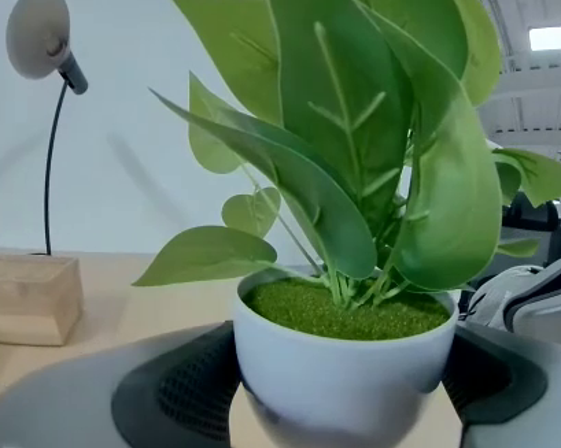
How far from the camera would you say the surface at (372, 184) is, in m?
Approximately 0.076 m.

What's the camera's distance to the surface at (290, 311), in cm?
Approximately 9.6 cm.

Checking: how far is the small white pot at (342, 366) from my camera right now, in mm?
Approximately 56 mm.

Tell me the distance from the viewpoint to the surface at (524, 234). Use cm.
Approximately 48.6 cm.

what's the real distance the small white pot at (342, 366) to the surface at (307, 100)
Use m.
Approximately 0.092 m.

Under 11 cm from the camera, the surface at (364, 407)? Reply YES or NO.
YES.

